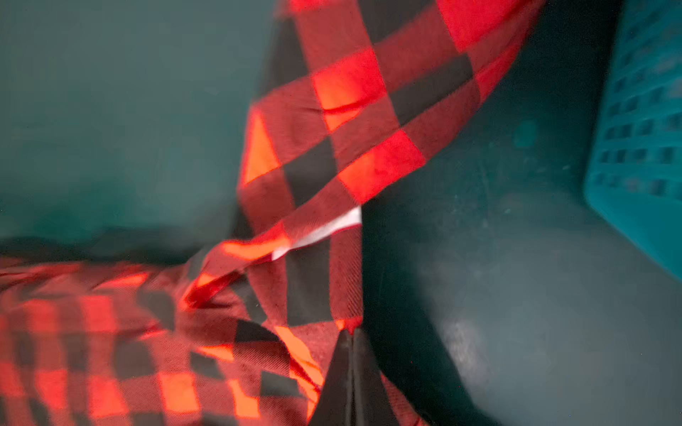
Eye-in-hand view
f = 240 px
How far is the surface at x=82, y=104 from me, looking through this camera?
Its depth is about 212 mm.
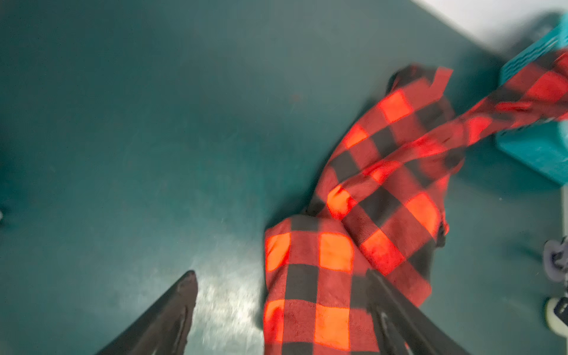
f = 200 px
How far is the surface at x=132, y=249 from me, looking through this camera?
Its depth is about 218 mm.
